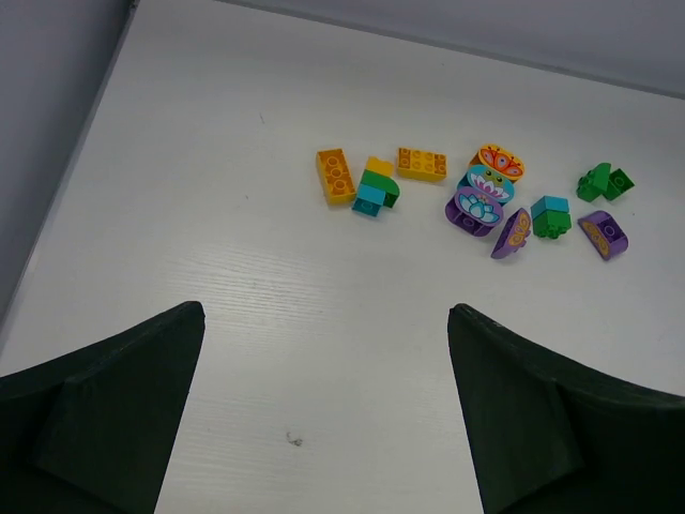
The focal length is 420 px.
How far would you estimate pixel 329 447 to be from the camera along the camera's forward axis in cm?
40.0

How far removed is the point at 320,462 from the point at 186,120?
415 mm

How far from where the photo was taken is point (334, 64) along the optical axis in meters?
0.576

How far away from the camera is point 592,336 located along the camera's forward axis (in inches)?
19.05

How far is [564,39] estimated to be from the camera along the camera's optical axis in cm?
63.1

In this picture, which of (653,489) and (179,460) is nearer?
(653,489)

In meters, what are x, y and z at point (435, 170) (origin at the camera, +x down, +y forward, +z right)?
(-0.114, 0.513, 0.119)

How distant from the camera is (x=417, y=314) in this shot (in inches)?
18.19

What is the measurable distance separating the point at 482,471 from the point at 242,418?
1.069ft

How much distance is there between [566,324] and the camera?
1.590 ft

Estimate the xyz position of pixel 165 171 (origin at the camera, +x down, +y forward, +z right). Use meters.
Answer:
(-0.105, 0.479, -0.199)

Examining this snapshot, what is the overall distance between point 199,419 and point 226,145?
31.0 cm

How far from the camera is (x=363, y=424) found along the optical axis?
412 millimetres

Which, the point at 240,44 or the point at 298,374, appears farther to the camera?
the point at 240,44

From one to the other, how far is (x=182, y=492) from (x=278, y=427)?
0.324ft

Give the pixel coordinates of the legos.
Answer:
[481,198]

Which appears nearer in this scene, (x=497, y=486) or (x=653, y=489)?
(x=653, y=489)

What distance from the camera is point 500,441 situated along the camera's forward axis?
100 millimetres
